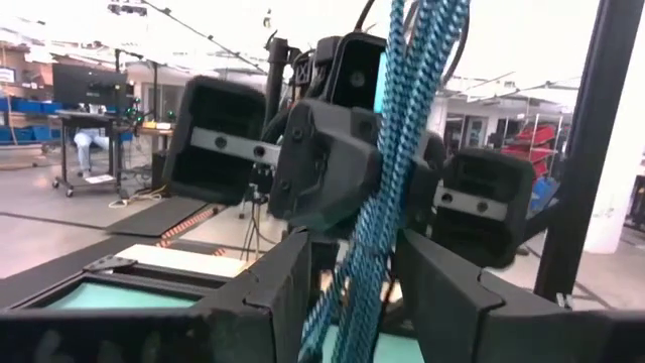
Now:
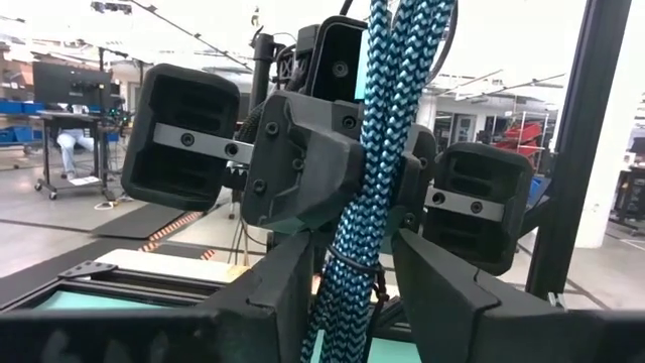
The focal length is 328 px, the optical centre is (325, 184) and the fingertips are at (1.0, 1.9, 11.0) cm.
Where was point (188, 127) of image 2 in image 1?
[221, 131]
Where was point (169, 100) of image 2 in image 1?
[206, 107]
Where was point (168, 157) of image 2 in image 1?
[204, 158]
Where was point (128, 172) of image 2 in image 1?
[169, 171]
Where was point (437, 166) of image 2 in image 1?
[446, 169]
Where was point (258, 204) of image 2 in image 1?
[284, 201]
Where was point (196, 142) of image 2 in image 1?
[228, 145]
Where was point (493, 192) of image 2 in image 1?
[497, 192]
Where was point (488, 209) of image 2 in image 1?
[492, 208]
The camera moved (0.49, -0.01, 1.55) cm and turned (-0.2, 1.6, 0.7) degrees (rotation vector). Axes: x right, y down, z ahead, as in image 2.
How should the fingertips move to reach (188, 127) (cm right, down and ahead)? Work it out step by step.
Same point in image 1: (221, 131)
Lens distortion: small
Corrected for the turn = (221, 131) rotated by (0.2, -1.6, -0.7) degrees = (210, 131)
Shift in x = 210 − 188 = 22 px
Pixels from centre = 210 − 325 = -115 px
Depth = (focal length × move right − pixels from centre × move ahead) / shift = (328 × 0.49 − (-115) × 1.55) / 22 = (160.72 − (-178.25)) / 22 = 338.97 / 22 = 15.4 cm
Right of the camera = (x − centre x) × depth / focal length = (188 − 325) × 15.4 / 328 = -6.4 cm
Down from the camera = (y − centre y) × depth / focal length = (127 − 184) × 15.4 / 328 = -2.7 cm
From the fingertips = (right, down, depth) − fingertips = (-6.4, -2.7, 15.4) − (1.0, 1.9, 11.0) = (-7.4, -4.6, 4.4) cm
Between the fingers? no
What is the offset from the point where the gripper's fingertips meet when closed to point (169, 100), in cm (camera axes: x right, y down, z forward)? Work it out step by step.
Same point in image 1: (206, 107)
Lens distortion: small
Corrected for the turn = (206, 107) rotated by (0.2, -1.6, -0.7) degrees = (194, 106)
Shift in x = 194 − 169 = 25 px
Pixels from centre = 194 − 325 = -131 px
Depth = (focal length × move right − pixels from centre × move ahead) / shift = (328 × 0.49 − (-131) × 1.55) / 25 = (160.72 − (-203.05)) / 25 = 363.77 / 25 = 14.6 cm
Right of the camera = (x − centre x) × depth / focal length = (169 − 325) × 14.6 / 328 = -6.9 cm
Down from the camera = (y − centre y) × depth / focal length = (100 − 184) × 14.6 / 328 = -3.7 cm
From the fingertips = (right, down, depth) − fingertips = (-6.9, -3.7, 14.6) − (1.0, 1.9, 11.0) = (-7.9, -5.6, 3.6) cm
Between the fingers? no
